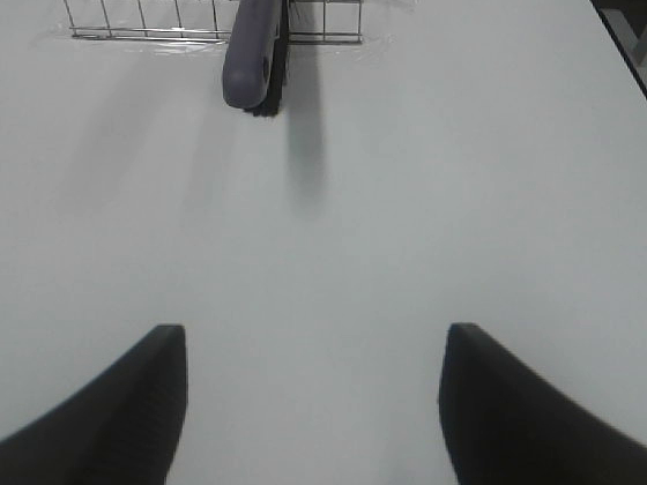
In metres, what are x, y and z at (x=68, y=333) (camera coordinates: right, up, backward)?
(-0.171, -0.061, -0.391)

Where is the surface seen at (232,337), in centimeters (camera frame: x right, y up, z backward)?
(-6.1, -6.4, -39.2)

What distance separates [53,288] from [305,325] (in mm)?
180

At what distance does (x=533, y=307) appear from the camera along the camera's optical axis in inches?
16.22

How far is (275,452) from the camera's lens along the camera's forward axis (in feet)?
1.153

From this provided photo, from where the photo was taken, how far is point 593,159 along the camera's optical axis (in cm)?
50.0

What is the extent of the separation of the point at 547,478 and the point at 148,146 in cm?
46.6

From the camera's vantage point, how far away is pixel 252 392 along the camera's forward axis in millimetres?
371

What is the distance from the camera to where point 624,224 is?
1.506 ft

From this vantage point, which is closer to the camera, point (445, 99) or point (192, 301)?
point (192, 301)

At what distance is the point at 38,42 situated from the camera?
57.2cm

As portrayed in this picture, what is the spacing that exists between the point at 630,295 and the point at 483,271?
0.102m

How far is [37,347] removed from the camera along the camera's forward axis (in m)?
0.385

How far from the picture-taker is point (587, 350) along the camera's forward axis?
1.295 ft

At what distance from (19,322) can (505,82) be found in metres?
0.465

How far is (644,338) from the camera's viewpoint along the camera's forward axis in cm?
40.1

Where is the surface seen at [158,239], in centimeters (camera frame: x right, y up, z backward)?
(-12.5, 0.2, -43.7)

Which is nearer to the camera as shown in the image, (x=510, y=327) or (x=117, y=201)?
(x=510, y=327)

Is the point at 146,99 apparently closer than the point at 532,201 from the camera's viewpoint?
No

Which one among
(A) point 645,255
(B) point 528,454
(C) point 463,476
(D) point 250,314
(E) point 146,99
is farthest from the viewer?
(E) point 146,99

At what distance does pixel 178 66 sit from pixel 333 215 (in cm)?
23.6

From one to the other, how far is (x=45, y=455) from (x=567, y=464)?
0.208 ft

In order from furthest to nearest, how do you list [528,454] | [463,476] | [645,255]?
[645,255], [463,476], [528,454]
